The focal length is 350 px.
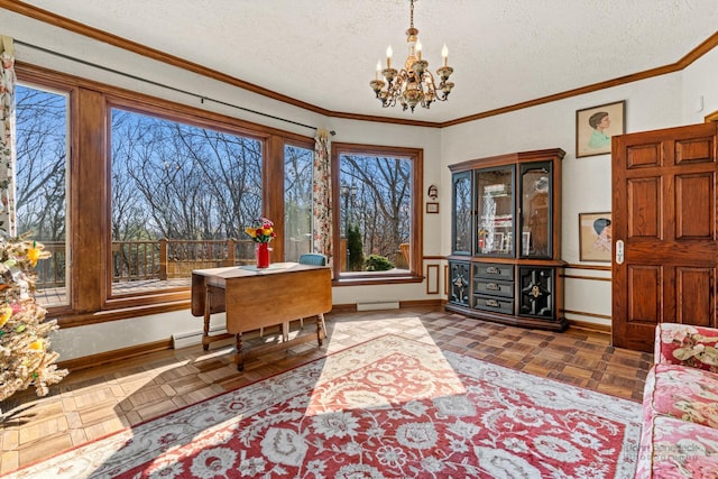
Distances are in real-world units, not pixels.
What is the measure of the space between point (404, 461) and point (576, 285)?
3039 millimetres

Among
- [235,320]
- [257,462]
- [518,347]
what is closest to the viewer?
[257,462]

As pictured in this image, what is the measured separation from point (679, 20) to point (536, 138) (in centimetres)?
158

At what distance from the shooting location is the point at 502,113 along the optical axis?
4.20 meters

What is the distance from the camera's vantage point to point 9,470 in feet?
4.81

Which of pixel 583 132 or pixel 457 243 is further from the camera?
pixel 457 243

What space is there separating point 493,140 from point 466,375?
118 inches

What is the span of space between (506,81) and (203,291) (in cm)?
342

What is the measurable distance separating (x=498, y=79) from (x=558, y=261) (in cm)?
192

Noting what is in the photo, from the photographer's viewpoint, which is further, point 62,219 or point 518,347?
point 518,347

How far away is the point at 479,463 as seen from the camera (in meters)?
1.50

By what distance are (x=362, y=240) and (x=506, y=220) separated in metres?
1.77

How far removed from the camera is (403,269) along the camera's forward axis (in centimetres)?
481

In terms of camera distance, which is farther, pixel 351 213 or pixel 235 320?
pixel 351 213

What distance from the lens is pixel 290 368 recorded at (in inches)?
100

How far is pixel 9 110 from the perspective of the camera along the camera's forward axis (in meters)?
2.19

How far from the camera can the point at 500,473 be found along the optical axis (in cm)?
143

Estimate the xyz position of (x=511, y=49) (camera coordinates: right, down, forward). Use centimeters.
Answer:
(123, -153, 282)

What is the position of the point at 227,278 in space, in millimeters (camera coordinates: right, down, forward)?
(-900, 268, 2383)

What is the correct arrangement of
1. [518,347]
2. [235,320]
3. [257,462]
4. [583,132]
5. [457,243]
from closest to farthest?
1. [257,462]
2. [235,320]
3. [518,347]
4. [583,132]
5. [457,243]

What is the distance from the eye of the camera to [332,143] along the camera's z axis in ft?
14.1

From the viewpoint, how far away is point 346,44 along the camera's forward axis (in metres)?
2.76

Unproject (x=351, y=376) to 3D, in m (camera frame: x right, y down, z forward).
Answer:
(-0.05, 0.94, 2.39)
